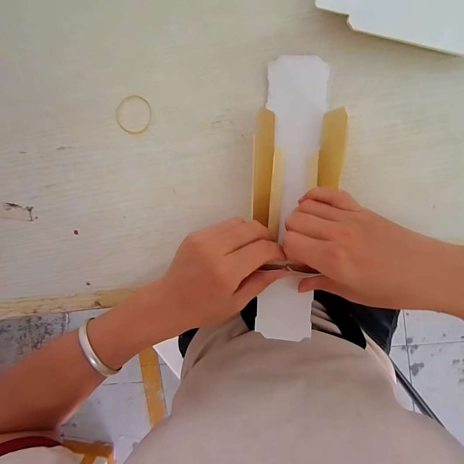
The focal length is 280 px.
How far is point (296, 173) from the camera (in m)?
0.231
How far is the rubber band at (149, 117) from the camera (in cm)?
26.5
